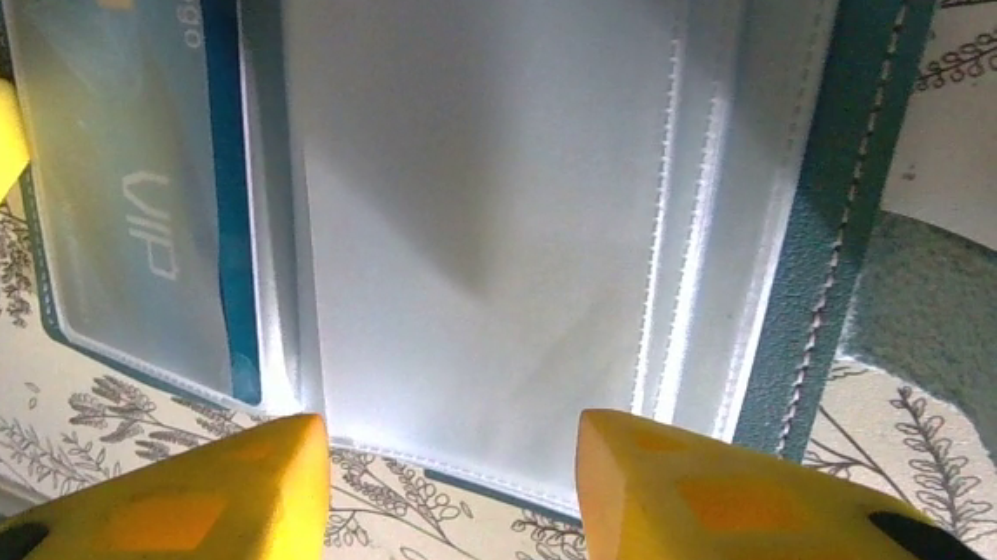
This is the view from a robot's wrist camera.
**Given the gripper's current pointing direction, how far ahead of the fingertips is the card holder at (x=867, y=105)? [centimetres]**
0.8

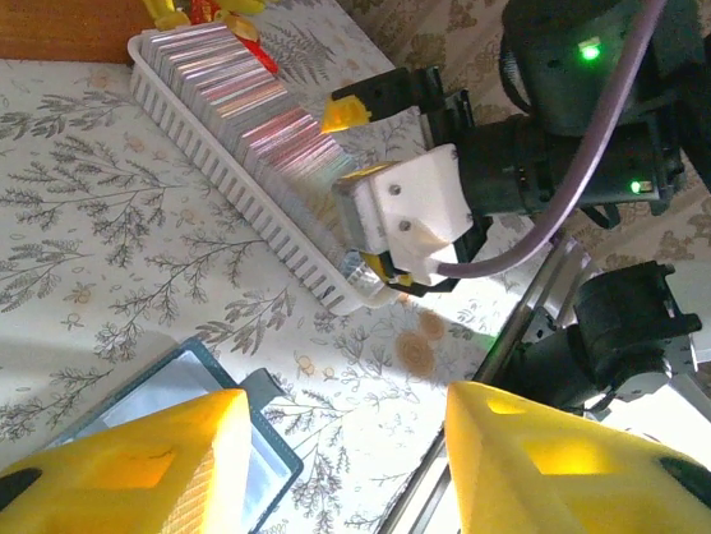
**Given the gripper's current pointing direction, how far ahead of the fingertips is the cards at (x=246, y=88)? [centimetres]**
32.2

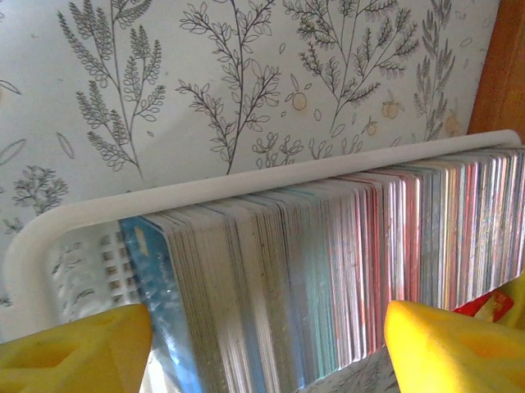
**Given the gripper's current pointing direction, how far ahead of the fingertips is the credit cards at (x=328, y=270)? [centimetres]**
3.3

